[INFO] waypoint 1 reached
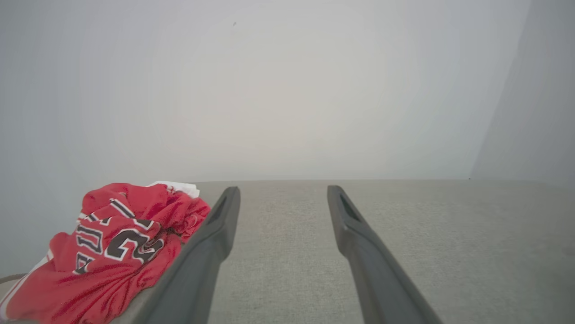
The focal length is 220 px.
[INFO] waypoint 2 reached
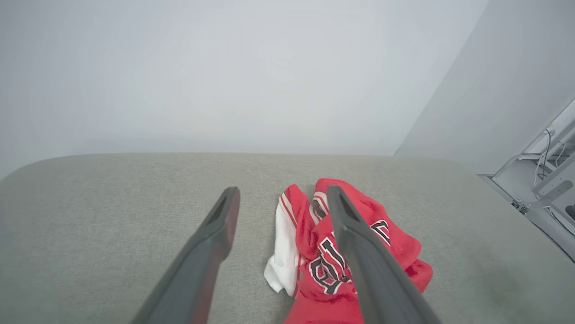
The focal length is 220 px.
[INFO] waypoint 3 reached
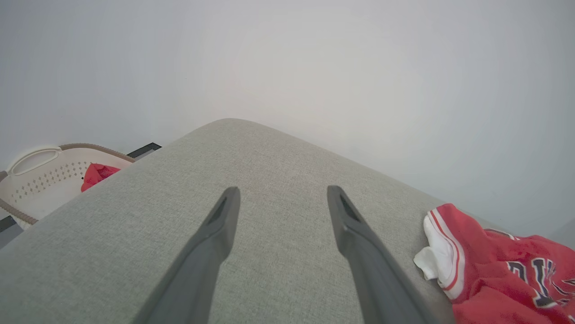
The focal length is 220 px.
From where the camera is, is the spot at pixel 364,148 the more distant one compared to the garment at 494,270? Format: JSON {"result": true}
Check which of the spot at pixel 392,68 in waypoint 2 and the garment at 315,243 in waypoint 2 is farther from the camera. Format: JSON {"result": "spot at pixel 392,68 in waypoint 2"}
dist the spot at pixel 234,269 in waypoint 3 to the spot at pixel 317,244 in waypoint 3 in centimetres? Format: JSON {"result_cm": 9.4}
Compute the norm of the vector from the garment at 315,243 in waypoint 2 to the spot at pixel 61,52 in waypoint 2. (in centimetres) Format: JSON {"result_cm": 53.9}
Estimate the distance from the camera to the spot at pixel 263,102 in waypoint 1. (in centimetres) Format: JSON {"result_cm": 58.1}
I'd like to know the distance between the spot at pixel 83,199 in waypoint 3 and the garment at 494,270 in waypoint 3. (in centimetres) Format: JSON {"result_cm": 44.4}
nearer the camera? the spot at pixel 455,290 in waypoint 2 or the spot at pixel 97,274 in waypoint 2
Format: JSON {"result": "spot at pixel 97,274 in waypoint 2"}
